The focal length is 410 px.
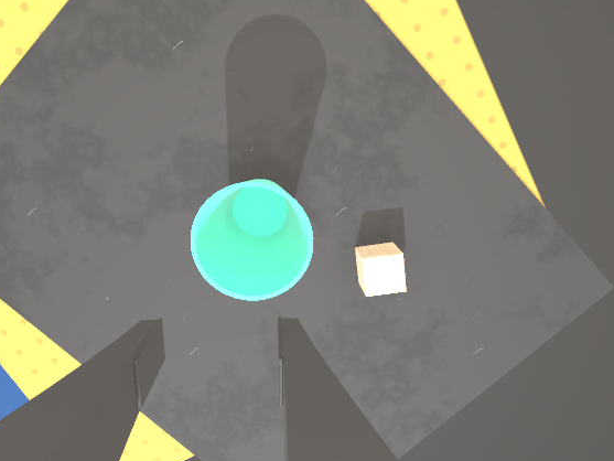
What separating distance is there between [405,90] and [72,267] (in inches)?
13.28

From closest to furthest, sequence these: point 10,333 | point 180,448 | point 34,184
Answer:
1. point 34,184
2. point 10,333
3. point 180,448

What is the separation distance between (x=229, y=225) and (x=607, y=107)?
138.8 centimetres

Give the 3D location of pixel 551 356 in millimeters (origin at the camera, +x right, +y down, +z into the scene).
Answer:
(837, 434, 1476)

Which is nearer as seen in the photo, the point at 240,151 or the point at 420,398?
the point at 240,151

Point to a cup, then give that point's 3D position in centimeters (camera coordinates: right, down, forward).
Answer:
(251, 240), at (-4.9, 0.9, 35.5)

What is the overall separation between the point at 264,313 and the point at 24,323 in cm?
23.2

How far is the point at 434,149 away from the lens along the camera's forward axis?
1.193 feet

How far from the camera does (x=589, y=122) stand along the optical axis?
128.6cm

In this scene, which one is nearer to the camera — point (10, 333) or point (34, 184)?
point (34, 184)

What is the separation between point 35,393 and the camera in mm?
400

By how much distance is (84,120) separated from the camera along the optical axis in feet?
1.106

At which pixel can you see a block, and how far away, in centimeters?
(380, 269), 35.1 centimeters

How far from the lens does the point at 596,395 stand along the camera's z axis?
5.005 ft

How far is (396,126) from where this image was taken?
0.356 metres

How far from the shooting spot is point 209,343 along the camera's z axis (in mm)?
395

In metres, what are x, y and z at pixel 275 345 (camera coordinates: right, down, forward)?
(-0.032, 0.112, 0.400)

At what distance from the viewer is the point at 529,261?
0.395 meters

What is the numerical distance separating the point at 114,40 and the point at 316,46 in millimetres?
167
